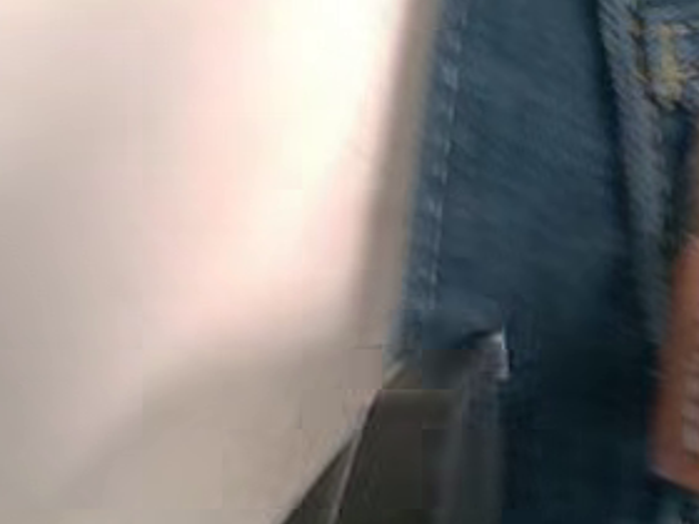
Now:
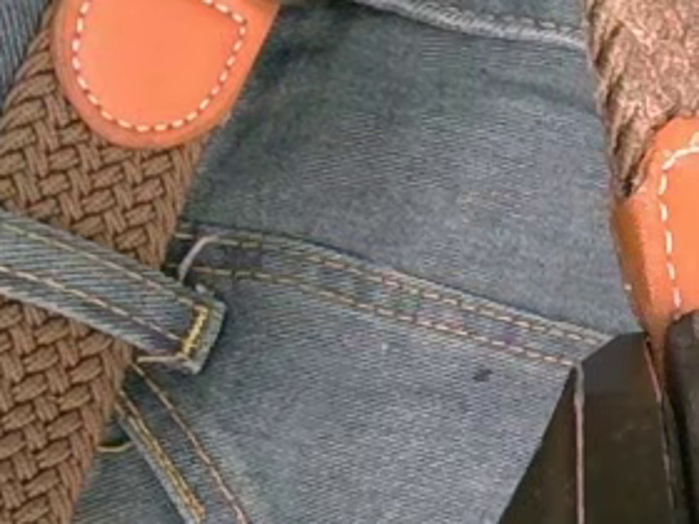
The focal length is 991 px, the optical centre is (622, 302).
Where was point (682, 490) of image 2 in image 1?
on the gripper
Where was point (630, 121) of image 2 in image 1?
moved
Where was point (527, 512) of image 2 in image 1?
on the gripper
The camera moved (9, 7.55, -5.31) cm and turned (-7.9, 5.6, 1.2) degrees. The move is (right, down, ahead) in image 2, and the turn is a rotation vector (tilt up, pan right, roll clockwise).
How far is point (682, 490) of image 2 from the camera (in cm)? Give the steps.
In image 1: it moves with the camera, so can't triangulate
Depth by eye ≈ 7.0 cm
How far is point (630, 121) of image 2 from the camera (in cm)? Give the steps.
In image 1: it moved, so can't triangulate
Depth by eye ≈ 10.4 cm
